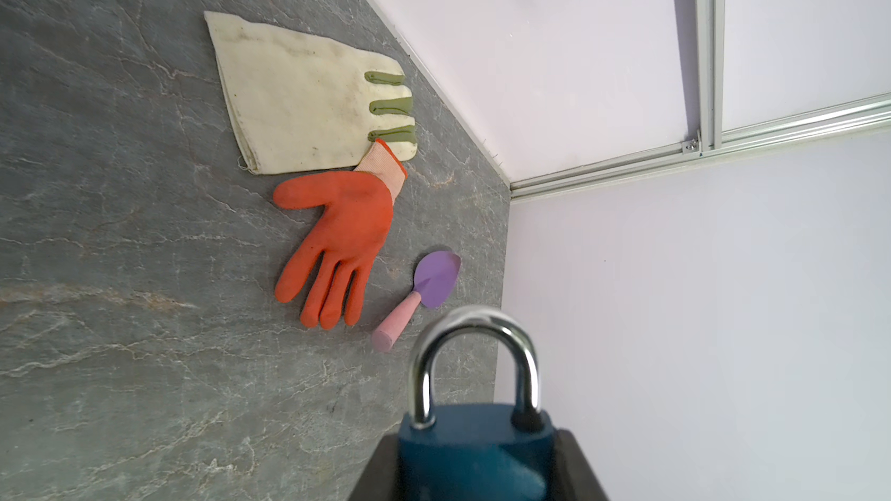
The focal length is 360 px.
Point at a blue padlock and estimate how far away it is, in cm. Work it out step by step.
Location: (473, 482)
Edges: (398, 437), (552, 437)
Apparent size = 552 - 398 = 154 px
Real size ≈ 3.5 cm
Distance from the camera = focal length × real size / apparent size = 360 × 3.5 / 154 = 8.2 cm
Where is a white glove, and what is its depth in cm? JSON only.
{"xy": [306, 98], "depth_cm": 36.8}
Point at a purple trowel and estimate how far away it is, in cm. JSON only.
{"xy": [432, 283], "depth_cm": 51.6}
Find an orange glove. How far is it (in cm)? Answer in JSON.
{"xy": [342, 239], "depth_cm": 37.2}
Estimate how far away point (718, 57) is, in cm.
49.2
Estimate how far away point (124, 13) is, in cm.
25.6
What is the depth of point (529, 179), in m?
0.832
